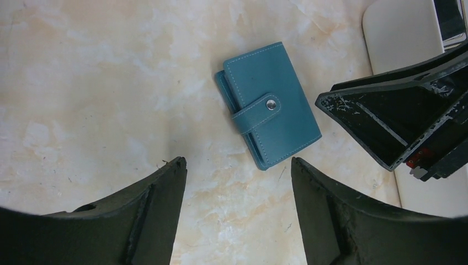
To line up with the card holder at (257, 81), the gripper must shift right.
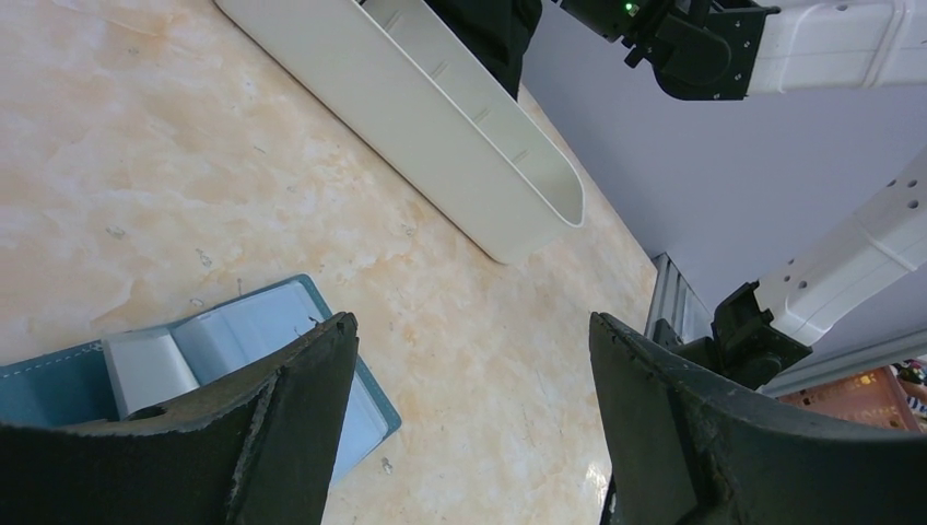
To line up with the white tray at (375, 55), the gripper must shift left.
